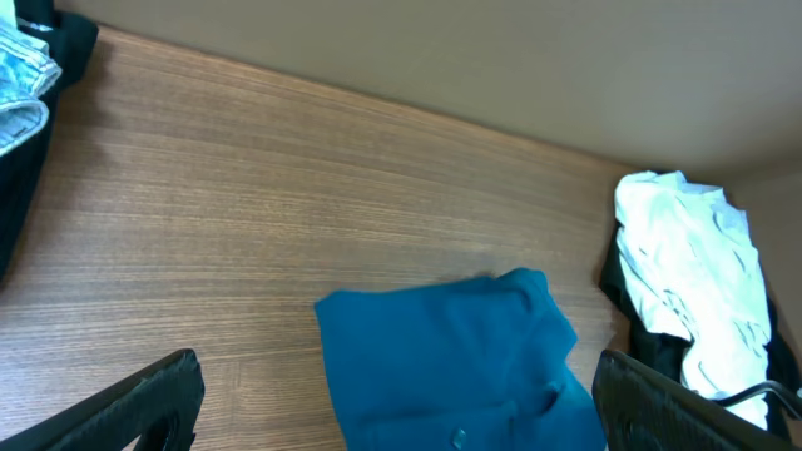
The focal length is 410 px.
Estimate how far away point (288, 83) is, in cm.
42.0
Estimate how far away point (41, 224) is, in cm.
28.1
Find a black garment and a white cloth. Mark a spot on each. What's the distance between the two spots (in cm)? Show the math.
Black garment: at (70, 38), depth ≈ 30.9 cm
White cloth: at (689, 252), depth ≈ 63.4 cm
Gap across the image ≈ 73.2 cm
Depth gap = 63.4 − 30.9 = 32.5 cm
Total distance = √(gap across the image² + depth gap²) = √(73.2² + 32.5²) = 80.1 cm
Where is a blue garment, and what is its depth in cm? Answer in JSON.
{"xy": [453, 380], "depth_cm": 37.3}
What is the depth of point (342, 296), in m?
0.361
